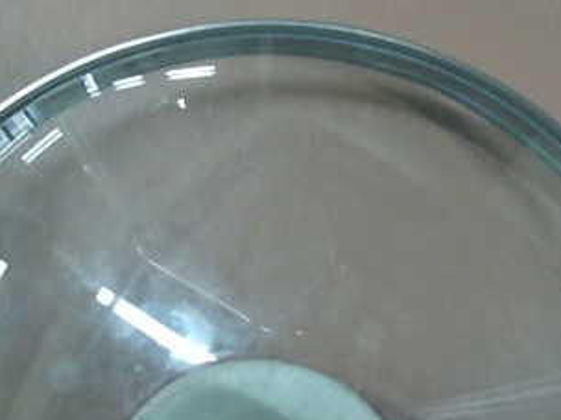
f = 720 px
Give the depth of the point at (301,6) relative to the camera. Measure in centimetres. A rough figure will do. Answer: About 23 cm from the camera.
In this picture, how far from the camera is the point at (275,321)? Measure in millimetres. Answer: The camera is 209 mm from the point at (275,321).
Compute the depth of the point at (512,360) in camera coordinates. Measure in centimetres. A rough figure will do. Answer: The point at (512,360) sits about 21 cm away.
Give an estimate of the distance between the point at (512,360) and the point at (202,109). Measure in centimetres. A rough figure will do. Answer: About 12 cm.
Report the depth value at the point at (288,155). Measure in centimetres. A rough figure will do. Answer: Around 22 cm.
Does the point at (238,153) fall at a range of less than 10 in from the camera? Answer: yes
